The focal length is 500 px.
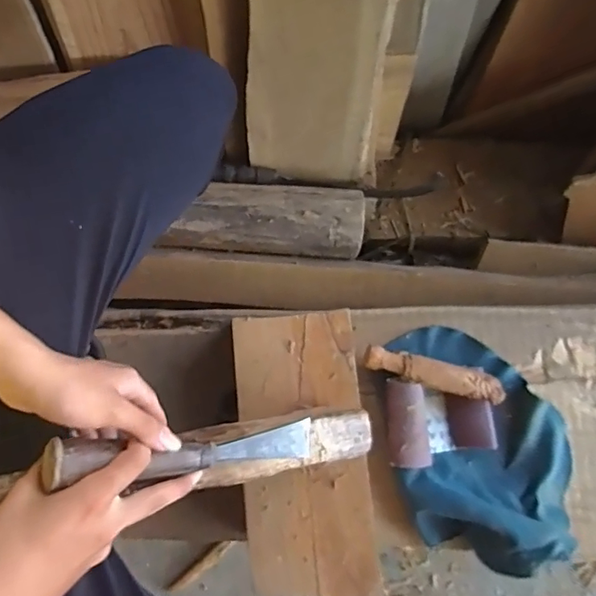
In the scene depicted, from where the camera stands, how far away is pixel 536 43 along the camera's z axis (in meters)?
0.818

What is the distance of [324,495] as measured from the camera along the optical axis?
616mm

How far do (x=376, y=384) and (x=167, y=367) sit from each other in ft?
0.986

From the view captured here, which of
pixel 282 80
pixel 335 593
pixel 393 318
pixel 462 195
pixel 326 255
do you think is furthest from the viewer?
pixel 462 195

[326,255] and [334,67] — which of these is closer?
[334,67]

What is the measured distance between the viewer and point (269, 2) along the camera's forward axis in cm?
55.9

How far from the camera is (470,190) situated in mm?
999

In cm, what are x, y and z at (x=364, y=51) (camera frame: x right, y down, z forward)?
(8.6, -32.1, 62.3)

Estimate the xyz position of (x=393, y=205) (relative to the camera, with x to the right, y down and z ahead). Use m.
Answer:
(0.182, -0.185, 0.983)

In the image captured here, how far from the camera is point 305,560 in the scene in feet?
1.985

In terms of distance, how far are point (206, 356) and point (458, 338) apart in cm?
35.7

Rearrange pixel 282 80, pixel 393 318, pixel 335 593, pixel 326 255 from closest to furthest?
1. pixel 335 593
2. pixel 282 80
3. pixel 393 318
4. pixel 326 255

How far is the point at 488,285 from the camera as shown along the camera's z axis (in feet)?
2.800

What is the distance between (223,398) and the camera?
0.708 m

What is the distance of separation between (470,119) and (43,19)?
0.763 meters

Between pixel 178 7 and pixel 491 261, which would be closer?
pixel 178 7

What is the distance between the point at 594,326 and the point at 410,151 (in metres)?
0.439

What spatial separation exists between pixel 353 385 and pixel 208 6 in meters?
0.497

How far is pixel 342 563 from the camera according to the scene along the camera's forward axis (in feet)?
1.996

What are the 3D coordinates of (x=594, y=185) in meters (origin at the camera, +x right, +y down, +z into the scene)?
(0.481, -0.192, 0.870)

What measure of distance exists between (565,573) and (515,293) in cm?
58.9

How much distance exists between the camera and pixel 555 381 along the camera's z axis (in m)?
0.765

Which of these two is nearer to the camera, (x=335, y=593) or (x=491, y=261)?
(x=335, y=593)
